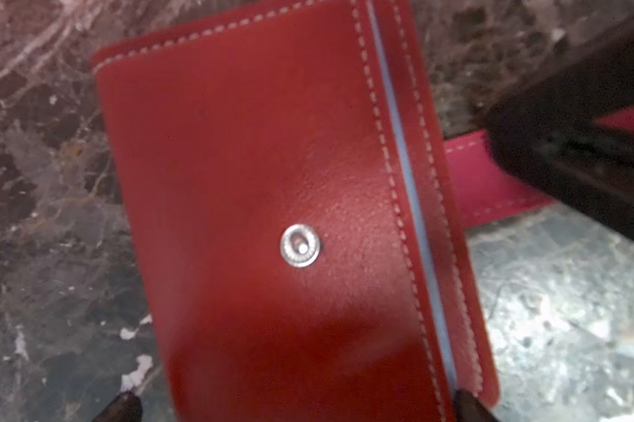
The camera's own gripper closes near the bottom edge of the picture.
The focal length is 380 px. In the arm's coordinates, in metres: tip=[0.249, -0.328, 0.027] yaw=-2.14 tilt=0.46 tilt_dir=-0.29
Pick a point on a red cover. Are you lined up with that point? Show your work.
Red cover: at (257, 128)
Where the gripper would land: (291, 411)
Gap right in the image ≈ -0.007 m
Gap up in the image ≈ 0.066 m
Image right, in the arm's axes = (cos(yaw), sin(yaw)) = (cos(-2.14), sin(-2.14)) = (-0.539, -0.842)
Image up, in the arm's axes = (-sin(yaw), cos(yaw)) = (0.842, -0.539)
Move = gap right × image right + gap up × image up = -0.007 × (-0.539, -0.842) + 0.066 × (0.842, -0.539) = (0.059, -0.030) m
New position = tip + move = (0.249, -0.328) + (0.059, -0.030) = (0.308, -0.358) m
Length of the move = √(0.059² + (-0.030)²) = 0.066 m
Lined up (within 0.02 m)? 0.066 ≥ 0.02, so no
